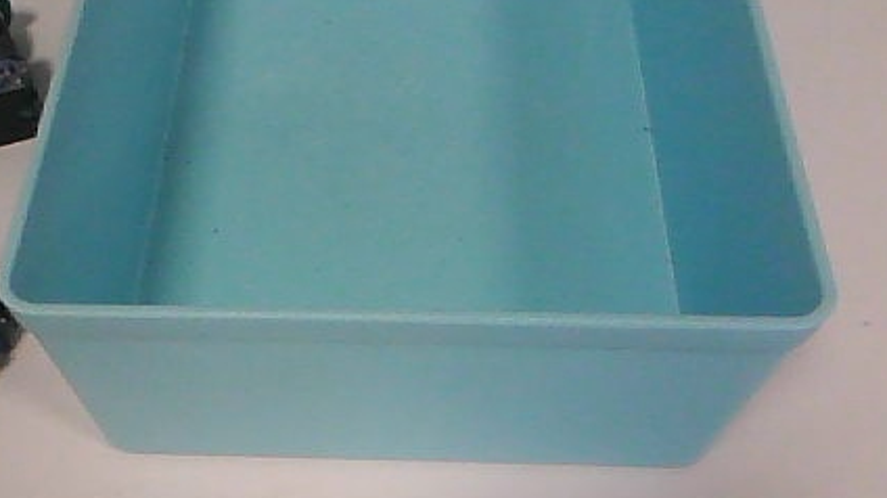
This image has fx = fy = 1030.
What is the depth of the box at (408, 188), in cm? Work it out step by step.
True span ≈ 23.4 cm
Edge pixels: (30, 188), (804, 188)
Span in the image = 804 - 30 = 774 px
Depth = focal length * true span / span in the image = 1030 * 23.4 / 774 = 31.1 cm
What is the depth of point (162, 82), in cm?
46.1
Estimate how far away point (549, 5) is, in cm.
50.1
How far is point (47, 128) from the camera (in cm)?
33.1
